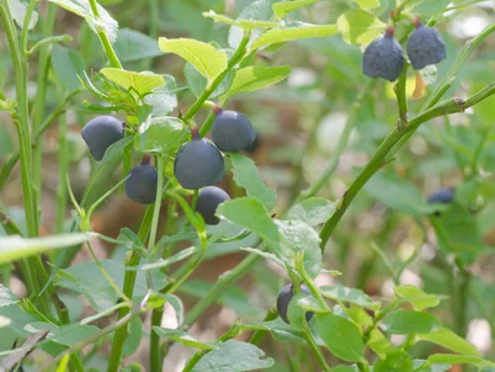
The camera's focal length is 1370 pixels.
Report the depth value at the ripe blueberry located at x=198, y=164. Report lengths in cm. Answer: ~21.3 cm
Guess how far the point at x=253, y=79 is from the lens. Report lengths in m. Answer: ~0.225 m
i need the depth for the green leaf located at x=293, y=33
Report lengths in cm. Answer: ~20.9 cm
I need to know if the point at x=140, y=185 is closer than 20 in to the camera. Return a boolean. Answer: true
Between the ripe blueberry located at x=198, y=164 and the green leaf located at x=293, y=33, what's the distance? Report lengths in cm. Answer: ~2.5 cm
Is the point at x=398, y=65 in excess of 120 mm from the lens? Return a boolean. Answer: true
